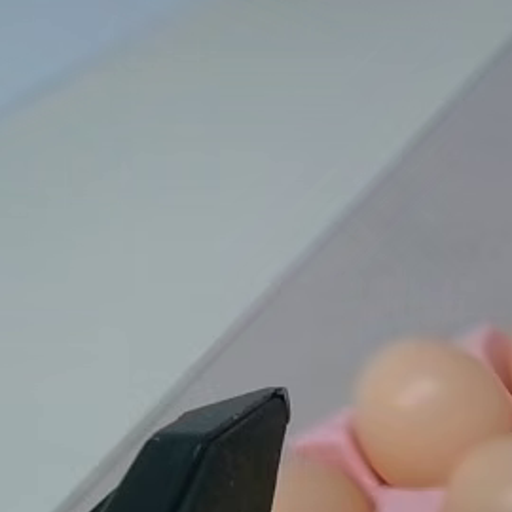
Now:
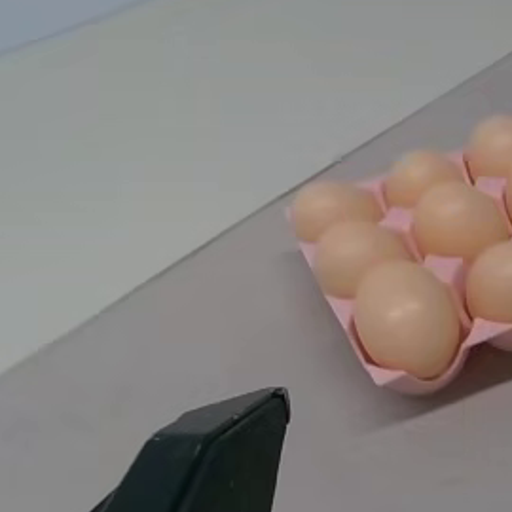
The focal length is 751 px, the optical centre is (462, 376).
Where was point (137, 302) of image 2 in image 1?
out of view
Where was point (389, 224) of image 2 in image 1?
out of view
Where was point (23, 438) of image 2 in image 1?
out of view
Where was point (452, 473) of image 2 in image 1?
out of view
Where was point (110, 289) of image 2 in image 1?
out of view
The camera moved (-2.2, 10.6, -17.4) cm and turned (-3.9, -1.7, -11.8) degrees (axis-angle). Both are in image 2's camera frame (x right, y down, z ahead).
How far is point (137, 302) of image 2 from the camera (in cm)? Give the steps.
In image 1: out of view, so can't triangulate
Estimated depth ≈ 35.3 cm
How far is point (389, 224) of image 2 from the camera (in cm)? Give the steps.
In image 1: out of view, so can't triangulate
Estimated depth ≈ 33.1 cm
